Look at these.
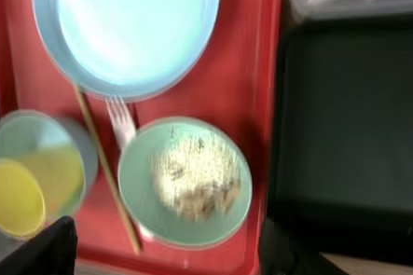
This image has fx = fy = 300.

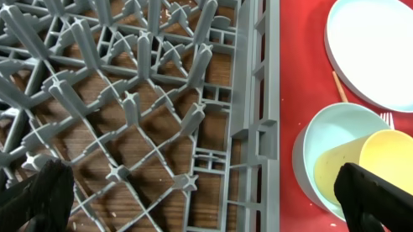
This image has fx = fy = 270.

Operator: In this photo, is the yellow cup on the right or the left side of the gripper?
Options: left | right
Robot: right
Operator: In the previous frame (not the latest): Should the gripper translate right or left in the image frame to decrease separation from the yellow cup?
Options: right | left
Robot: left
